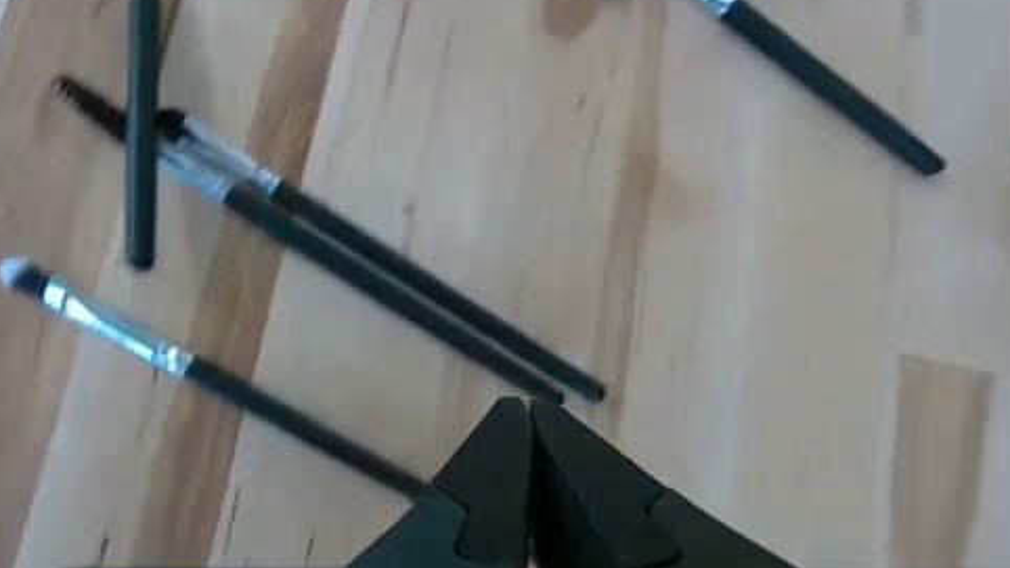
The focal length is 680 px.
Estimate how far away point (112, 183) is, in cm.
17.8
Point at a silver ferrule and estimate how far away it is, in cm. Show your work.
Location: (84, 313)
Edges: (44, 290), (185, 368)
Apparent size = √((185 - 44)² + (368 - 290)²) = 161 px
Actual size ≈ 4.1 cm
Distance from the camera = focal length × actual size / apparent size = 680 × 4.1 / 161 = 17.3 cm
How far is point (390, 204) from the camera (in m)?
0.188
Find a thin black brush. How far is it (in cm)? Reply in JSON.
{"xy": [137, 158], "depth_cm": 17.1}
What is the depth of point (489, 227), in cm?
19.1
